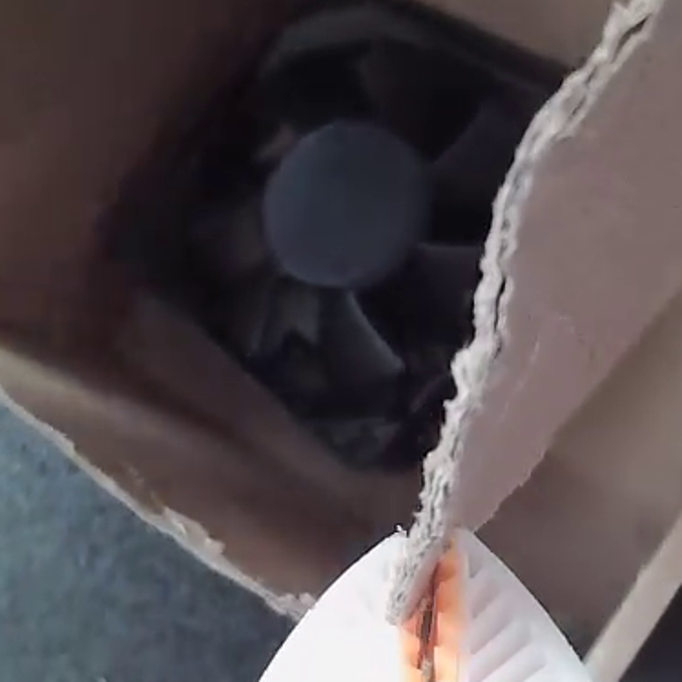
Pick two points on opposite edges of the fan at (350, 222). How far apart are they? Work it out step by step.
Real size ≈ 10.4 cm
Opposite edges: (290, 407), (418, 17)
Size in pixels = √((418 - 290)² + (407 - 17)²) = 410 px
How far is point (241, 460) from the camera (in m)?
0.246
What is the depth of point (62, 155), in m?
0.223
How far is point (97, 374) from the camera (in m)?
0.245
